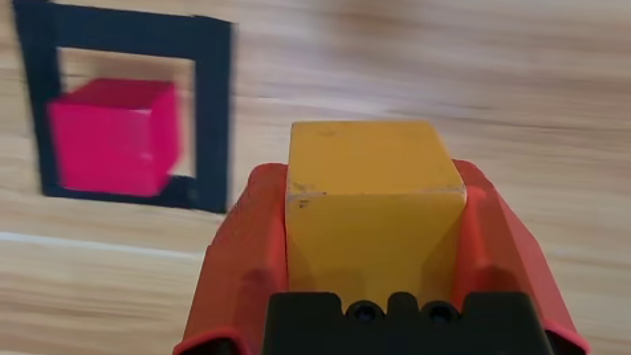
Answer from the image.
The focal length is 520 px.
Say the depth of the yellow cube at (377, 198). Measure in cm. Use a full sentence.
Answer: The photo places the yellow cube at (377, 198) at a depth of 11.6 cm.
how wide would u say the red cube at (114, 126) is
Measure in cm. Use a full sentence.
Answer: In reality, the red cube at (114, 126) is 5.3 cm wide.
